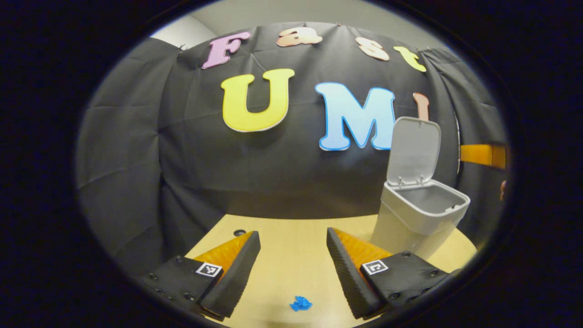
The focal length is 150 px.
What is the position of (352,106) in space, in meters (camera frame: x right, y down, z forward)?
(0.246, -0.286, 0.509)

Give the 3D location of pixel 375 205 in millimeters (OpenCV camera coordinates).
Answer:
(400, 201, 597)

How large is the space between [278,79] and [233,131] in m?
0.329

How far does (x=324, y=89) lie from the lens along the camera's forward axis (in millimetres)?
511

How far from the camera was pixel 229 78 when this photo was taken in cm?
52.7

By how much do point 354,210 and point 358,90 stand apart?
0.609 m

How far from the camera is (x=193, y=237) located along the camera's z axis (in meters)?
0.705

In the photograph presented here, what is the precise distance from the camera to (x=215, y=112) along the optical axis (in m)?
0.564

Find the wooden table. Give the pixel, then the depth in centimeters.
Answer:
(291, 269), 34.8 centimeters

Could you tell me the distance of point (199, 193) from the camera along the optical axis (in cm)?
65.6

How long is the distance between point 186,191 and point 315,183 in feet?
2.316

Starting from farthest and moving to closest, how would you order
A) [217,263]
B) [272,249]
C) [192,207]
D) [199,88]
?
[192,207] → [199,88] → [272,249] → [217,263]

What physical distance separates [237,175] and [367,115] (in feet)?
2.062

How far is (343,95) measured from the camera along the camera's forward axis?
50.5 cm

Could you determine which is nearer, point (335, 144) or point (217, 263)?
point (217, 263)

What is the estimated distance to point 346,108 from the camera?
514 millimetres

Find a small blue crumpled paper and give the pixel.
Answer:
(300, 303)

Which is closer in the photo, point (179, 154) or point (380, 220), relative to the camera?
point (380, 220)

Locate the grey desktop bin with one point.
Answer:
[419,218]

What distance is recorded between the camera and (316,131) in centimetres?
55.5
